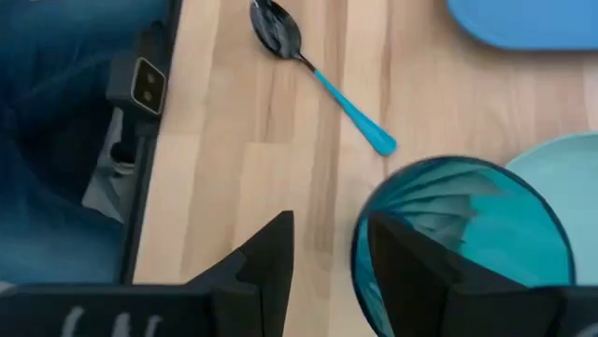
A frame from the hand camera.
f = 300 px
(1) fingertips to the spoon at (275, 24), forward component along the approach axis only in mm?
Solution: 215
(2) Checking alignment with the spoon at (275, 24): does the arm go left or right?
Solution: left
(3) The spoon at (275, 24): how far above or below the gripper axis, as the wrist camera sees it in mm? Use signs: + is up.
Solution: +83
